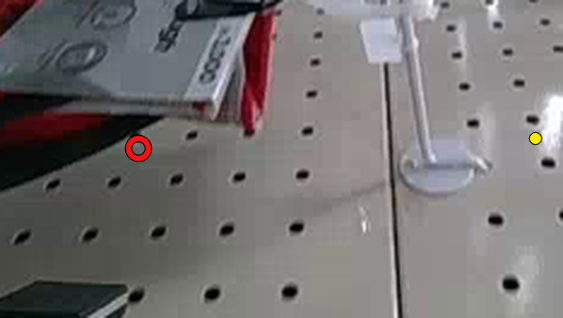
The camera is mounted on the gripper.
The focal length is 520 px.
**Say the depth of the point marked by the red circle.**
264 millimeters

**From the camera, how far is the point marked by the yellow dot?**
222 millimeters

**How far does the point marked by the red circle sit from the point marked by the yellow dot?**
186 millimeters

